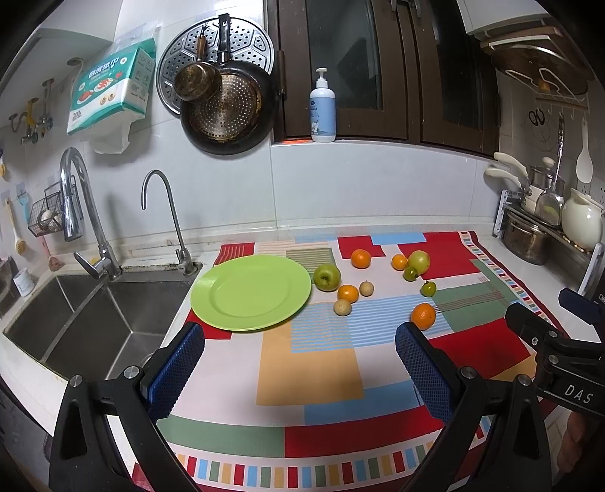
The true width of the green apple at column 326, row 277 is 48 mm.
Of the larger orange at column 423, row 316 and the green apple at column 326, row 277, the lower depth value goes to the larger orange.
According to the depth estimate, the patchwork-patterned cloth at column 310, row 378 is 261 mm from the camera.
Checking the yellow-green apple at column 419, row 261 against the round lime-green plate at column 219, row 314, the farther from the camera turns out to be the yellow-green apple.
